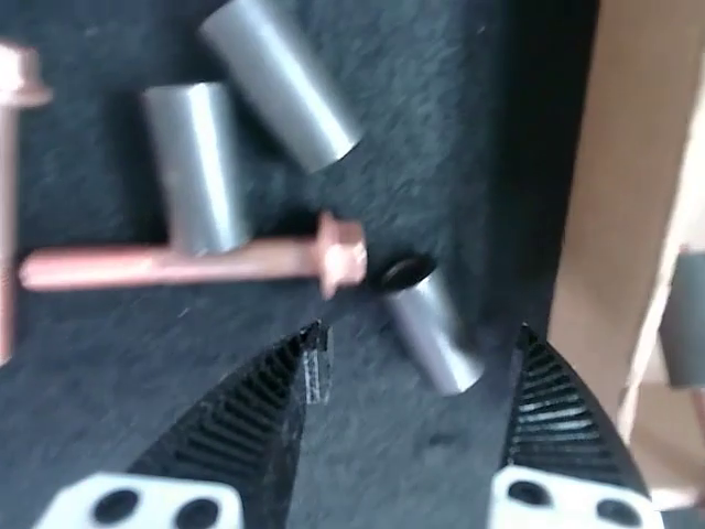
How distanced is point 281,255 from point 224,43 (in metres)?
0.044

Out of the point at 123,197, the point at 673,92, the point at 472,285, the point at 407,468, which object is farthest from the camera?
the point at 407,468

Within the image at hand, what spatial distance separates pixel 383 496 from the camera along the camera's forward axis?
0.162 metres

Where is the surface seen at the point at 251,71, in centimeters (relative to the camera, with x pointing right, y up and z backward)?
(-2.1, 3.6, -9.4)

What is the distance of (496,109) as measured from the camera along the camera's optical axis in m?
0.119

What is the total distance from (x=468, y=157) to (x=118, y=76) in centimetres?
8.0

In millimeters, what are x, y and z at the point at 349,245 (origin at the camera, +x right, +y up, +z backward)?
(-4, 4, -112)

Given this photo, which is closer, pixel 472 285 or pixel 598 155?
pixel 598 155

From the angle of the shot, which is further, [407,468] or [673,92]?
[407,468]

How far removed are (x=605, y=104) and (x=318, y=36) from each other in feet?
0.213

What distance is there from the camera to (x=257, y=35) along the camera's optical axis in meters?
0.091

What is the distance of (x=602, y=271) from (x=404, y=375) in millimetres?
60

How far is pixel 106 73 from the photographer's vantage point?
102 mm

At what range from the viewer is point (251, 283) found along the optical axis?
0.126 m

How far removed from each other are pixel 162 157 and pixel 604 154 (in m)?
0.095

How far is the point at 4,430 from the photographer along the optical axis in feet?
0.424

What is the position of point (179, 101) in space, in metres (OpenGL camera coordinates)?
(-0.035, 0.030, -0.092)

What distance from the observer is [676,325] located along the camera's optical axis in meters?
0.124

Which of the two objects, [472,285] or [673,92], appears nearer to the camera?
[673,92]

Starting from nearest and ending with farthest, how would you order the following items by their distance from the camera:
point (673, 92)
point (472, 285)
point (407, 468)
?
point (673, 92) < point (472, 285) < point (407, 468)

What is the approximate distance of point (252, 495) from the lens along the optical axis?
0.081m

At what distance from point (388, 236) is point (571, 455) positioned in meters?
0.065

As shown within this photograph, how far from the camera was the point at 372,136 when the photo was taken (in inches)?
4.59
